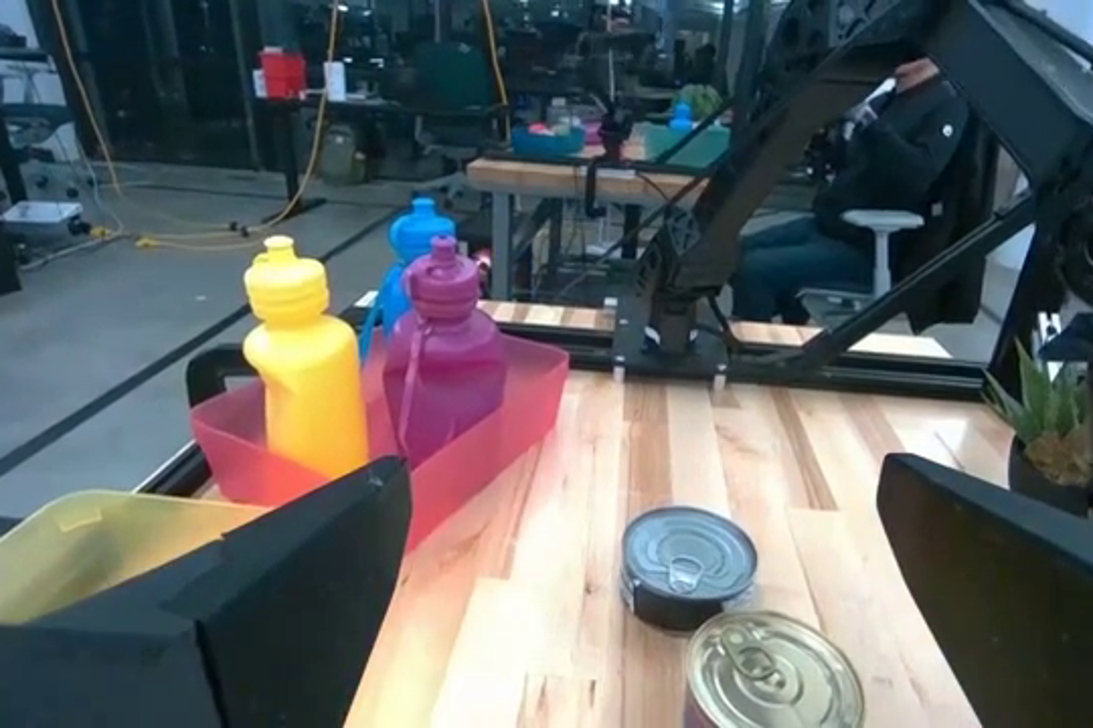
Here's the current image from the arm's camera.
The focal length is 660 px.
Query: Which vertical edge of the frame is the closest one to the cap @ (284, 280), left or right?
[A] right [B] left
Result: B
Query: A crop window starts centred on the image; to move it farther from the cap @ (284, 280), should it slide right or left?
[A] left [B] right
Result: B
